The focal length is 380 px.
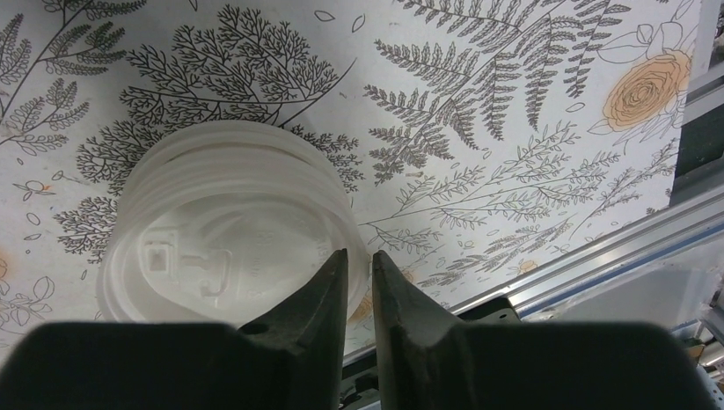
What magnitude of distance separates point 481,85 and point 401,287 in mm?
103

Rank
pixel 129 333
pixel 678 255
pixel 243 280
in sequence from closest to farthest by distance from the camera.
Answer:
pixel 129 333 → pixel 243 280 → pixel 678 255

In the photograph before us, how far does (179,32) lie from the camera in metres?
0.12

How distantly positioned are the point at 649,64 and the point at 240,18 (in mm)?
179

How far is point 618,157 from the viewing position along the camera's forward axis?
21.6 centimetres

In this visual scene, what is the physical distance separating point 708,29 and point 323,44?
0.634ft

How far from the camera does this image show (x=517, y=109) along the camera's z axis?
0.577 ft

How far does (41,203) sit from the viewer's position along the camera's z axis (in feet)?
0.52

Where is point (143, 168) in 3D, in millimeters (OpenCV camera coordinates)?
(-82, -14, 142)

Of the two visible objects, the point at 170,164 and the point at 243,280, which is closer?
the point at 170,164

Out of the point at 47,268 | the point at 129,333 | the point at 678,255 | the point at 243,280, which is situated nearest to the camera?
the point at 129,333

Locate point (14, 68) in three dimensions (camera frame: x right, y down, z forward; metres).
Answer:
(-0.111, -0.044, 0.121)

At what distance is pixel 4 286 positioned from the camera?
18.5cm

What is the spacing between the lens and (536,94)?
0.565 ft

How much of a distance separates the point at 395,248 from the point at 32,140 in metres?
0.18

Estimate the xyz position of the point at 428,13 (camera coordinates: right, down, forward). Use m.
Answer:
(0.024, -0.069, 0.137)

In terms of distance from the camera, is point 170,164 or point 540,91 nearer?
point 170,164

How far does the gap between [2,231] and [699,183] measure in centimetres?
40.9

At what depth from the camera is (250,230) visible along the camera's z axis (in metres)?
0.14

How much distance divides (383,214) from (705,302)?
1.449 ft

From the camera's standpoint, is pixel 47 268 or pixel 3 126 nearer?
pixel 3 126

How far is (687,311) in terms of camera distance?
434 millimetres

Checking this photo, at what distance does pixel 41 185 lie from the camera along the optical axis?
15.1cm
